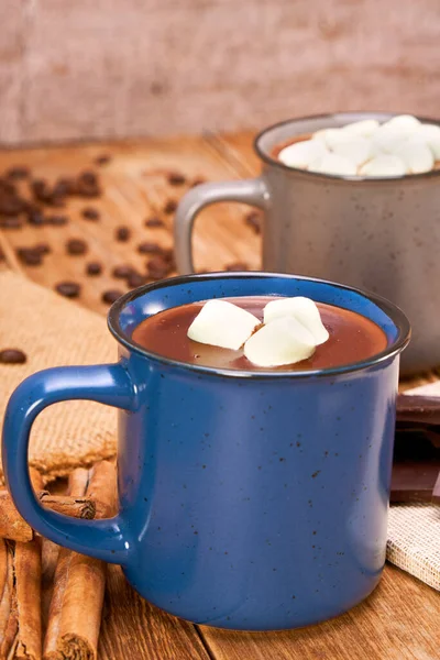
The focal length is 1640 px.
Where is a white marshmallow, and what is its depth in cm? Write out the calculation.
Position in the image: (222, 325)
Endpoints: (189, 326), (259, 325)
Apparent size = sqrt((259 - 189)^2 + (326 - 325)^2) = 70 px
Real size ≈ 2.0 cm
Distance = focal length * real size / apparent size = 1640 * 2.0 / 70 = 46.9 cm
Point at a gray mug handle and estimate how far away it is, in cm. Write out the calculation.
Position in the image: (205, 199)
Endpoints: (174, 241), (260, 177)
Apparent size = sqrt((260 - 174)^2 + (241 - 177)^2) = 107 px
Real size ≈ 4.3 cm
Distance = focal length * real size / apparent size = 1640 * 4.3 / 107 = 65.9 cm
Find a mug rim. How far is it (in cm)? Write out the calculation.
Position in the image: (261, 374)
Endpoints: (107, 319), (408, 334)
Apparent size = sqrt((408 - 107)^2 + (334 - 319)^2) = 301 px
Real size ≈ 8.8 cm
Distance = focal length * real size / apparent size = 1640 * 8.8 / 301 = 47.9 cm
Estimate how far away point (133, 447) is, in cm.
47.9
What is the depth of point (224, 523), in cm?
46.5
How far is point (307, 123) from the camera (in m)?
0.697
